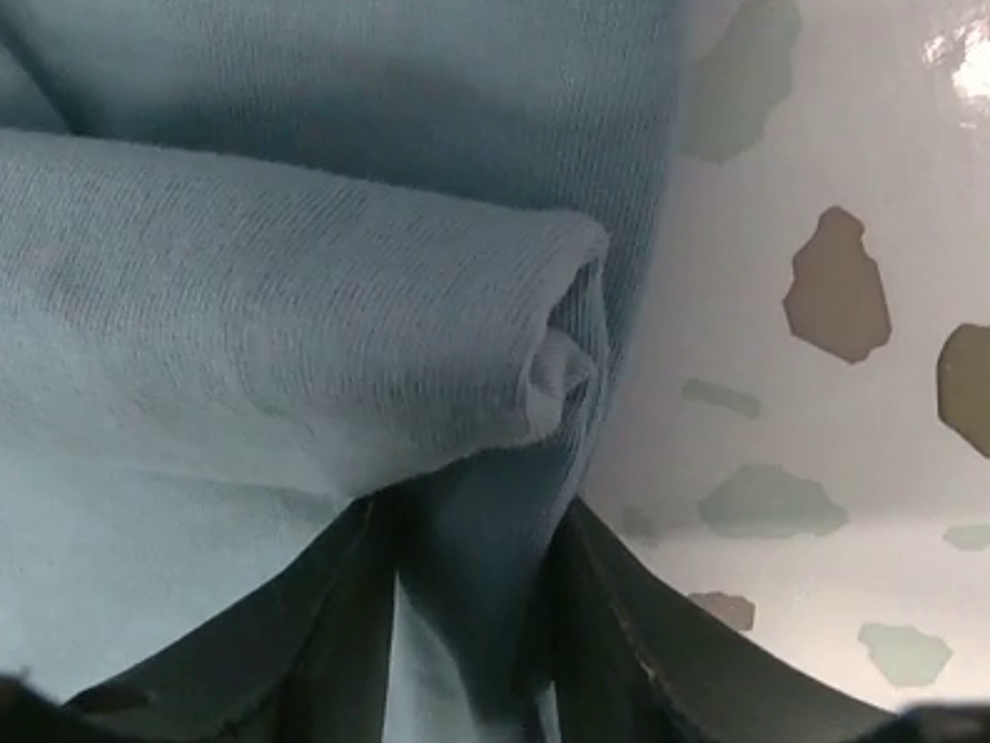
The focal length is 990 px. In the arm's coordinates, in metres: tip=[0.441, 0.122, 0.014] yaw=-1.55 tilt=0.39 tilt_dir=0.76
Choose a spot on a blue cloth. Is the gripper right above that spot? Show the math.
Blue cloth: at (23, 382)
Spot straight below the gripper: (469, 514)
Offset right in the picture ≈ -0.051 m
Offset up in the picture ≈ 0.030 m
Picture right, in the arm's axes = (cos(yaw), sin(yaw)) = (cos(-1.55), sin(-1.55)) = (0.021, -1.000)
Picture up, in the arm's axes = (-sin(yaw), cos(yaw)) = (1.000, 0.021)
Move = offset right * picture right + offset up * picture up = -0.051 * (0.021, -1.000) + 0.030 * (1.000, 0.021) = (0.029, 0.052) m
Target = tip + move = (0.441, 0.122) + (0.029, 0.052) = (0.470, 0.174) m
Distance to move = sqrt(0.029^2 + 0.052^2) = 0.060 m
Lined up (within 0.02 m)? 0.060 >= 0.02, so no
